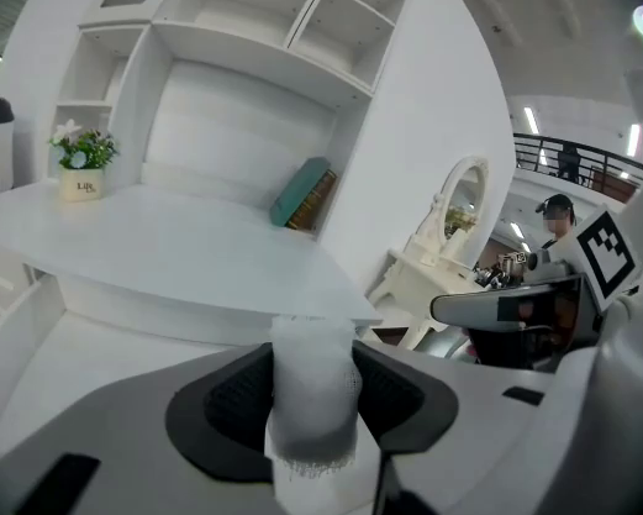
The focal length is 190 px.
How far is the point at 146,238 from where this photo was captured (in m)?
0.25

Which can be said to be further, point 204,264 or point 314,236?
point 314,236

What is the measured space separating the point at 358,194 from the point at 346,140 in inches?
12.38

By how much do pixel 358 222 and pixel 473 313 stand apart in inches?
32.91

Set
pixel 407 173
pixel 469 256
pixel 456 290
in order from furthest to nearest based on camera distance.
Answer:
pixel 469 256 → pixel 407 173 → pixel 456 290

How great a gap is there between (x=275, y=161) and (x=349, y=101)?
0.35 m

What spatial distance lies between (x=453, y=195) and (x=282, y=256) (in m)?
1.34

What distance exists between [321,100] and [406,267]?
0.90 m

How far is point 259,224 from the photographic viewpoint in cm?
55.5

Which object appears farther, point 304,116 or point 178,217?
point 304,116

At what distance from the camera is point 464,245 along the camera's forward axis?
1324 millimetres

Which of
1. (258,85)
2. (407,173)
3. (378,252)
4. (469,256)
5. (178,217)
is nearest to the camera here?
(178,217)

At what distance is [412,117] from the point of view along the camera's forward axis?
2.464 ft

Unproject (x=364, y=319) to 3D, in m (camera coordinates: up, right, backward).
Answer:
(-0.105, 0.074, -0.307)

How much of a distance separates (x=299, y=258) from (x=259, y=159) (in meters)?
0.47

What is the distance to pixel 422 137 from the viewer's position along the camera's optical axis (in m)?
0.82

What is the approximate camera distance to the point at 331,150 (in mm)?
657

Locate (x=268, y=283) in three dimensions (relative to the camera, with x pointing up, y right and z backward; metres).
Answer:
(-0.043, -0.087, -0.296)

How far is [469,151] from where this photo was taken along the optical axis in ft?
3.25

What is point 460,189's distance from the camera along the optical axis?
1.15 m

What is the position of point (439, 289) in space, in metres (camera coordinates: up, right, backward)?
(-0.153, 0.559, -0.797)

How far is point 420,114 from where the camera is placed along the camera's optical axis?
2.475ft

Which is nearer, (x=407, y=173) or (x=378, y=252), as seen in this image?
(x=407, y=173)
